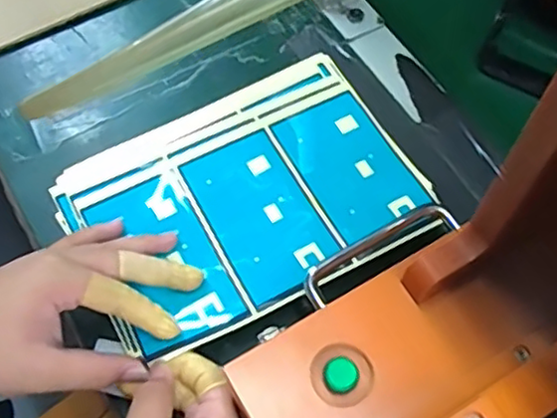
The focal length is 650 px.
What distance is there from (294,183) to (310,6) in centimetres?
20.8

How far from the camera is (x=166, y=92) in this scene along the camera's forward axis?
21.28 inches

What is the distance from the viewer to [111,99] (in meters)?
0.536

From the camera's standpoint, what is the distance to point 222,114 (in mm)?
495

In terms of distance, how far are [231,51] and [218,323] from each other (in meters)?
0.263

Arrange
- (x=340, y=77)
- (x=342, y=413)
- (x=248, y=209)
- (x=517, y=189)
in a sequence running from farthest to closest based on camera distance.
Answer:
(x=340, y=77) > (x=248, y=209) > (x=342, y=413) > (x=517, y=189)

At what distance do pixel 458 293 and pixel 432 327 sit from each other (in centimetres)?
2.5

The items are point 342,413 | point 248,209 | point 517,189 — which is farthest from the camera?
point 248,209

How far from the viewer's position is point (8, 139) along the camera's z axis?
520 mm

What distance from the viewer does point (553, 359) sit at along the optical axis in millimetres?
284

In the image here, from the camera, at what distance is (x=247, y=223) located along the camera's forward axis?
1.478ft

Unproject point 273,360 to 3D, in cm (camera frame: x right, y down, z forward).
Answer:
(-0.3, 7.4, 31.8)

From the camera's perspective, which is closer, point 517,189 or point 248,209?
point 517,189

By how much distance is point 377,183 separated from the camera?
0.464 metres

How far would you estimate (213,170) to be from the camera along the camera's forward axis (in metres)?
0.473

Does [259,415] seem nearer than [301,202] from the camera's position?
Yes

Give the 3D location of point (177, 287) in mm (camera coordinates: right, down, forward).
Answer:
(-65, 50, 417)

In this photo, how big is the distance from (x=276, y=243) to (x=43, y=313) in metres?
0.158

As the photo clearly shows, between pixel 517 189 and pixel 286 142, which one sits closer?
pixel 517 189

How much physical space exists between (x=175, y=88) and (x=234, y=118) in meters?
0.081

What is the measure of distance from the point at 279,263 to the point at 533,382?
0.644 ft

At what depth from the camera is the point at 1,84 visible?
1.812 feet

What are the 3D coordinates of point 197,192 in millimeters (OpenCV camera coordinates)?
(-58, -12, 466)
